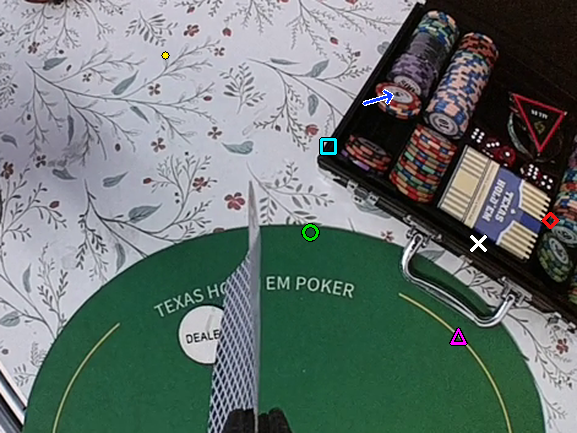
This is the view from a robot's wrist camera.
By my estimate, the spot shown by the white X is 11.9 inches from the camera.
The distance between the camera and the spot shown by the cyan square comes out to 13.0 inches.
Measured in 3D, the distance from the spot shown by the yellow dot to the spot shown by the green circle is 9.3 inches.
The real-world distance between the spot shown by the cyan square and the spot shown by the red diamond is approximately 8.1 inches.
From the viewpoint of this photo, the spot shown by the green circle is 13.6 inches away.
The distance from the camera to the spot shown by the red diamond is 12.4 inches.
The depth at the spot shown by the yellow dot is 15.6 inches.
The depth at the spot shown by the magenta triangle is 12.5 inches.
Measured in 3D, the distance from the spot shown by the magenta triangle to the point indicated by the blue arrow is 8.2 inches.
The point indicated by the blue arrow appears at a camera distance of 13.3 inches.
